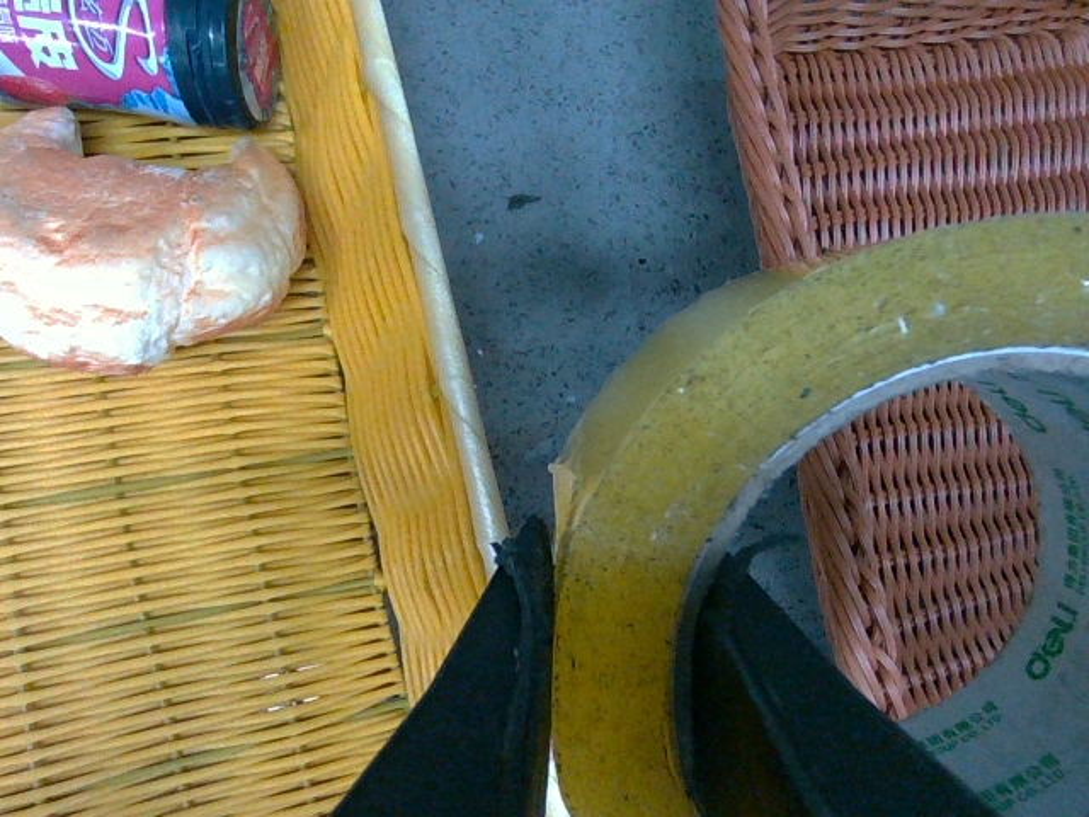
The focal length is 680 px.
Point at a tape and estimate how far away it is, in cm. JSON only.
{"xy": [776, 358], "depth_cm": 7.5}
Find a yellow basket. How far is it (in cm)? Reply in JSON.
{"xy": [201, 662], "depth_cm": 21.9}
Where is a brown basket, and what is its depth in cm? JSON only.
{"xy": [890, 119], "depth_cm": 27.4}
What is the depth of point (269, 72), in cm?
21.8
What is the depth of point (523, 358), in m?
0.254
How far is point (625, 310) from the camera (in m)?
0.264
